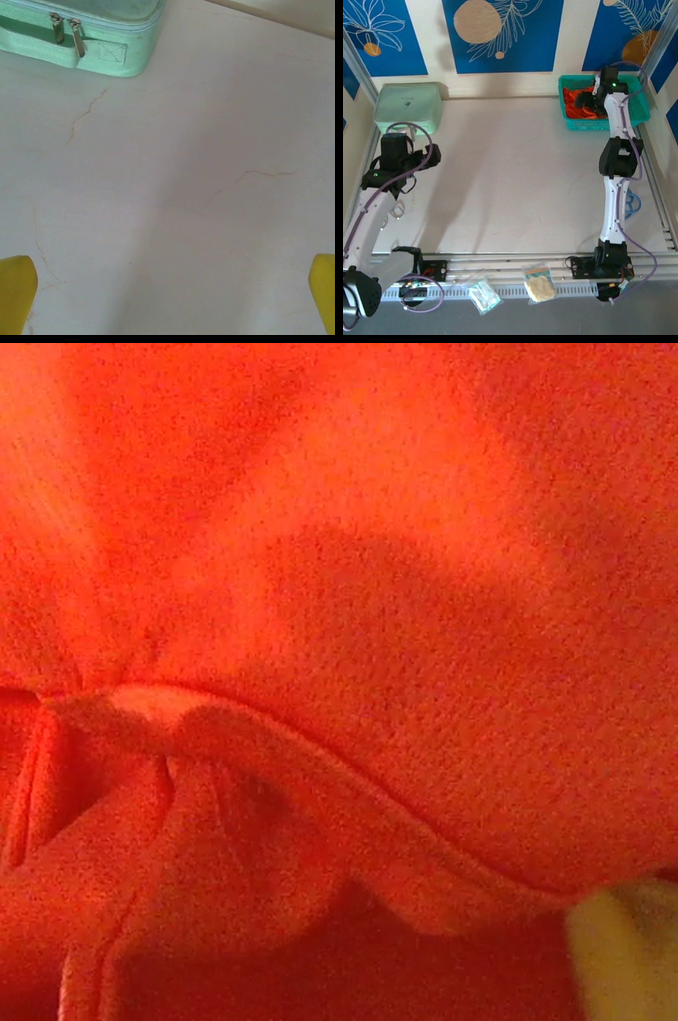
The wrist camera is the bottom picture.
tool tip to the orange t-shirt located at (x=374, y=539) (m):
0.05
